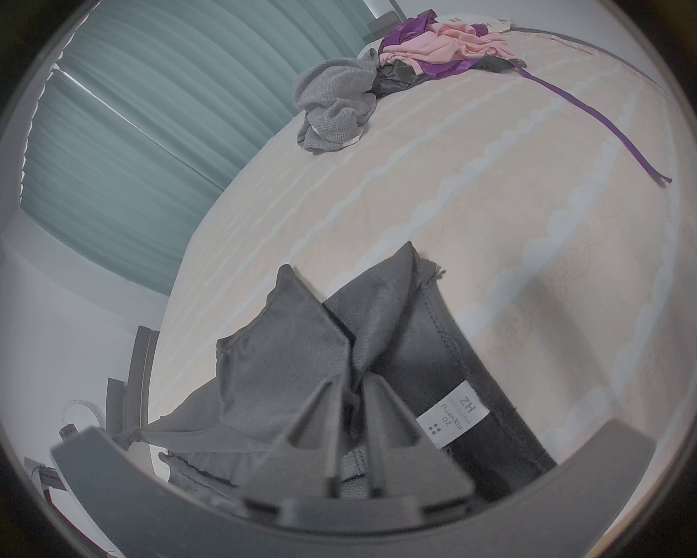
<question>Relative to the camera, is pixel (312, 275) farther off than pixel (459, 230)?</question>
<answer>yes</answer>
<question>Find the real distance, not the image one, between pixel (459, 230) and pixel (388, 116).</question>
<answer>0.242 m</answer>
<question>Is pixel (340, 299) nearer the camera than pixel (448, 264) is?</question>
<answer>no</answer>
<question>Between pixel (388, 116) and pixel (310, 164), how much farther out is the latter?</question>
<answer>0.060 m</answer>
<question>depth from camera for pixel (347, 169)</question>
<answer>0.209 m</answer>
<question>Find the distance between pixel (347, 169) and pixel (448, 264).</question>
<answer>0.173 m</answer>
